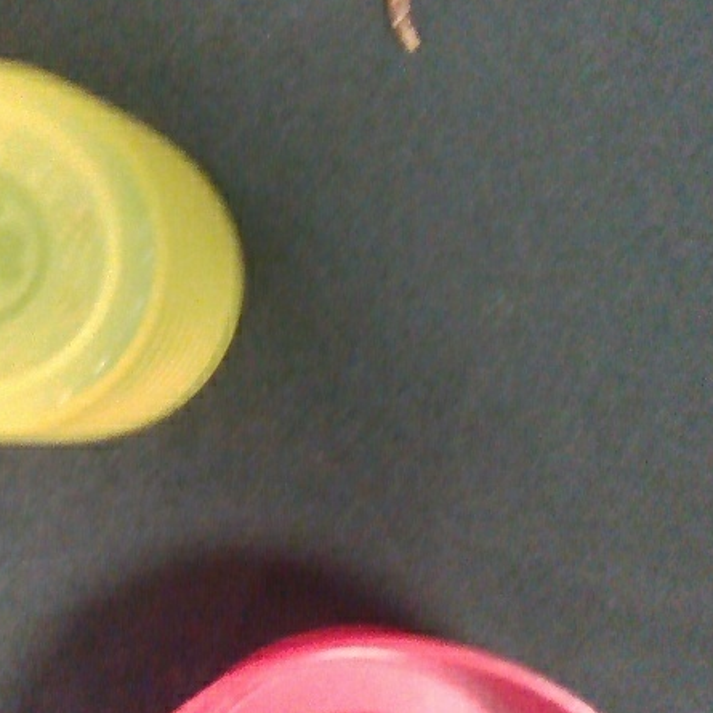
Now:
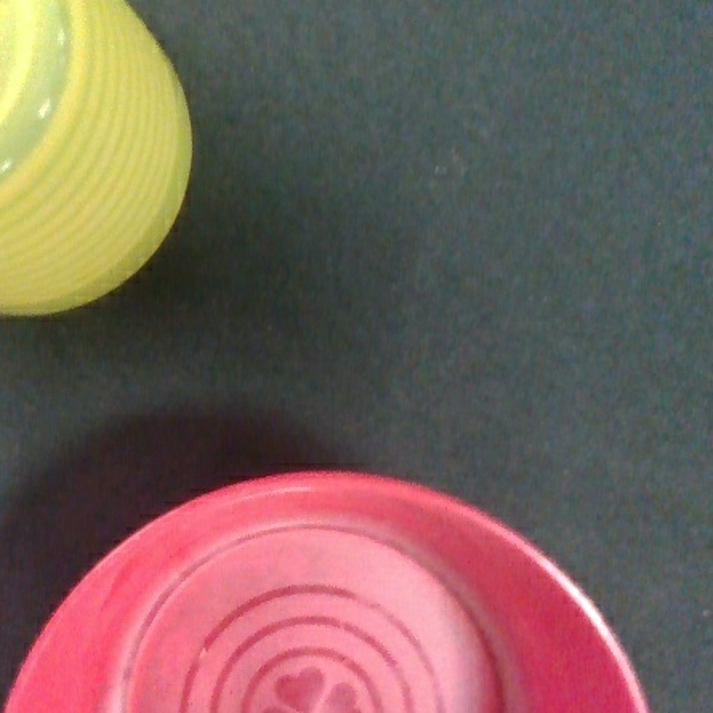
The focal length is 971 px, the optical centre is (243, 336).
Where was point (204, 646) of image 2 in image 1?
out of view
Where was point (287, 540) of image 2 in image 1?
[334, 668]
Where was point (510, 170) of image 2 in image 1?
[557, 308]
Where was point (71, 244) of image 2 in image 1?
[137, 407]
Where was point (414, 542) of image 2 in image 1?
[459, 675]
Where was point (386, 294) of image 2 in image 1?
[434, 426]
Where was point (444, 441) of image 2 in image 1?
[489, 571]
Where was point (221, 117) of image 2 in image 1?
[275, 251]
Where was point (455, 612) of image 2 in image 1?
out of view
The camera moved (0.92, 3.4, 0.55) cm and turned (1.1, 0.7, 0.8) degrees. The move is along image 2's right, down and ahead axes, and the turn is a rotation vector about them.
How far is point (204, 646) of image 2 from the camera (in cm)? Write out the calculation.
Match in image 1: out of view, so can't triangulate
Estimated depth ≈ 21.4 cm
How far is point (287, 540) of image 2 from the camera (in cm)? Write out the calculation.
Match in image 1: (334, 668)
Lens distortion: small
Corrected for the turn = (334, 668) rotated by (-1.1, -0.7, -0.8) degrees = (327, 687)
Shift in y = 687 − 540 = 147 px
Pixels from centre = 687 − 336 = 351 px
Depth = (focal length × move down − pixels from centre × move ahead) / shift = (971 × 3.4 − 351 × 0.55) / 147 = (3301.4 − 193.05) / 147 = 3108.35 / 147 = 21.1 cm
